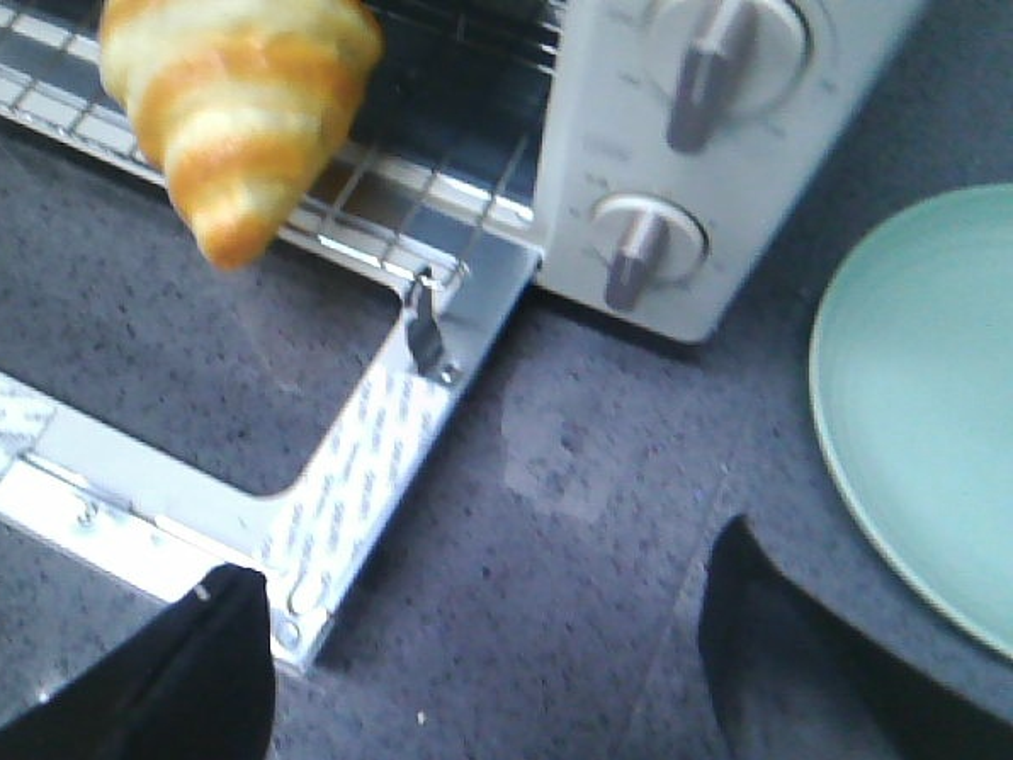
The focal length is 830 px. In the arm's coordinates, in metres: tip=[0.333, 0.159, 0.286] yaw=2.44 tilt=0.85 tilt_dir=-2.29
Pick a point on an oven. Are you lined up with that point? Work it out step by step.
Oven: pixel (611, 153)
Spot straight below the gripper: (475, 745)
Error right in the picture ≈ 0.039 m
Error up in the picture ≈ 0.137 m
Picture right, in the arm's axes = (cos(yaw), sin(yaw)) = (cos(2.44), sin(2.44)) = (-0.764, 0.645)
Picture up, in the arm's axes = (-sin(yaw), cos(yaw)) = (-0.645, -0.764)
Move = error right × picture right + error up × picture up = 0.039 × (-0.764, 0.645) + 0.137 × (-0.645, -0.764) = (-0.118, -0.080) m
Target = tip + move = (0.333, 0.159) + (-0.118, -0.080) = (0.215, 0.079) m
Distance to move = √((-0.118)² + (-0.080)²) = 0.143 m
Lined up (within 0.02 m)? 0.143 ≥ 0.02, so no
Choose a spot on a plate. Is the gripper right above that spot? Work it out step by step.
Plate: pixel (913, 335)
Spot straight below the gripper: (475, 745)
Error right in the picture ≈ 0.171 m
Error up in the picture ≈ 0.142 m
Picture right, in the arm's axes = (cos(yaw), sin(yaw)) = (cos(2.44), sin(2.44)) = (-0.764, 0.645)
Picture up, in the arm's axes = (-sin(yaw), cos(yaw)) = (-0.645, -0.764)
Move = error right × picture right + error up × picture up = 0.171 × (-0.764, 0.645) + 0.142 × (-0.645, -0.764) = (-0.222, 0.002) m
Target = tip + move = (0.333, 0.159) + (-0.222, 0.002) = (0.111, 0.161) m
Distance to move = √((-0.222)² + 0.002²) = 0.222 m
Lined up (within 0.02 m)? 0.222 ≥ 0.02, so no
